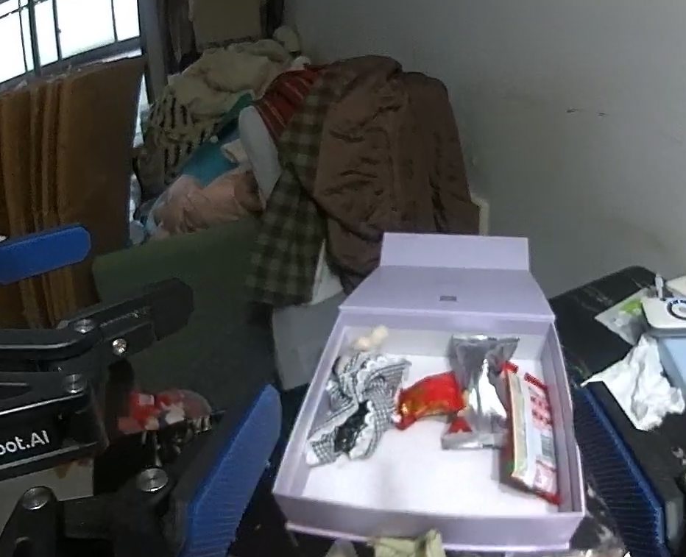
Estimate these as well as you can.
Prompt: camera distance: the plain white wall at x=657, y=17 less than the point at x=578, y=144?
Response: yes

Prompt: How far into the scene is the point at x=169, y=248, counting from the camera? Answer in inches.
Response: 42.0

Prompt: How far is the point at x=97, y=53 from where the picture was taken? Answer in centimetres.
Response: 343.1

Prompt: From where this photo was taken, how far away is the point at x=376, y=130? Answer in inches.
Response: 33.5

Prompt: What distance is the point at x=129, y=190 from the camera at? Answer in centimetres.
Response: 137.0

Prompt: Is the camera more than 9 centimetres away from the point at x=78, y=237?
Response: yes

